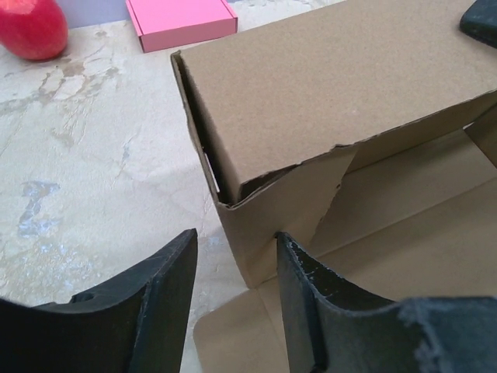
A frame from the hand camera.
> After giving the photo a quarter turn to the right, is the gripper below or above the red apple at [33, 25]?
Options: below | above
below
> A stop to keep the red apple at [33, 25] from being dragged toward the gripper should go on which side of the red apple at [33, 25], right or left, in the camera's view?
Options: right | left
right
